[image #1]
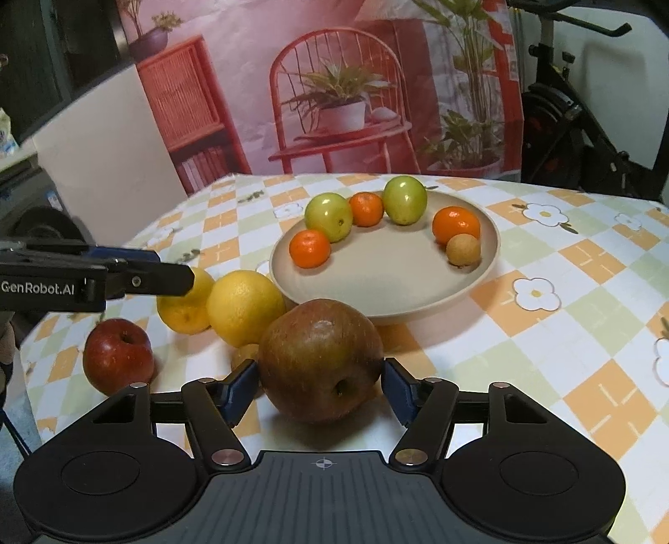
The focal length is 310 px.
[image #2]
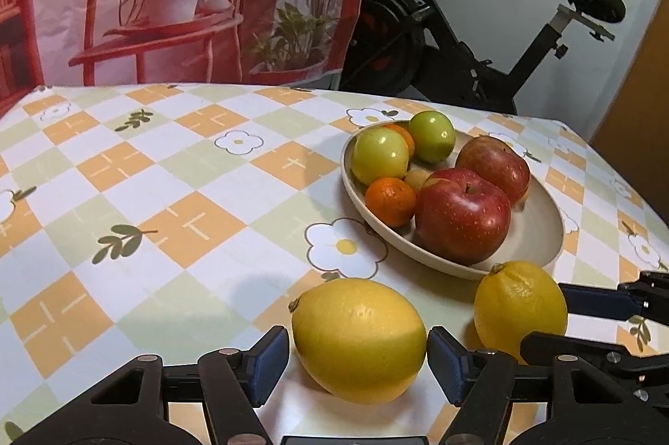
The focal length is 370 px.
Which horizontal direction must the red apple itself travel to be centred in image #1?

right

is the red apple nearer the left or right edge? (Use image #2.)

right

